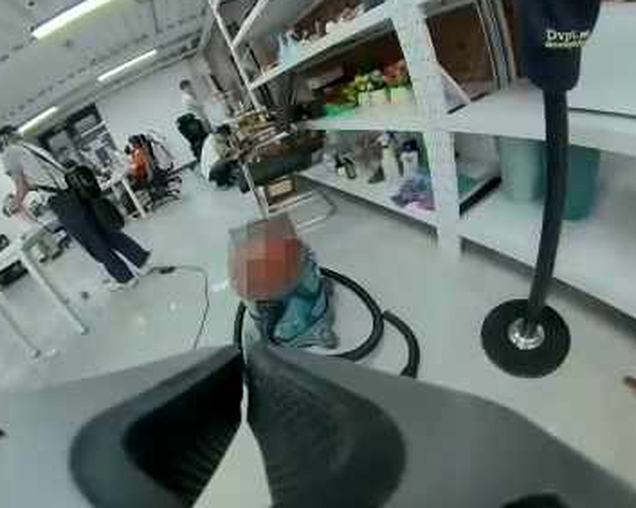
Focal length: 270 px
Question: Can you see the vacuum cleaner? Format: JSON
Answer: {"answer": true}

Question: From the camera, how far is the hose (feet)? Format: JSON
Answer: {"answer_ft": 3.1}

